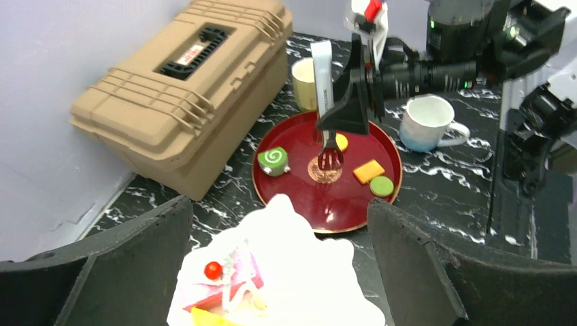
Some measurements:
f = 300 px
* **the spot at column 453, row 244 distance from lens:** 8.3 centimetres
* **more remote of the spot at column 250, row 307 and the spot at column 212, row 119:** the spot at column 212, row 119
* **the spot at column 313, row 312 depth (from camera):** 23.9 centimetres
* **distance camera to the spot at column 471, row 189:** 56.8 centimetres
* **depth to the spot at column 201, row 194:** 59.1 centimetres
* **the spot at column 477, row 191 depth value:** 56.4 centimetres
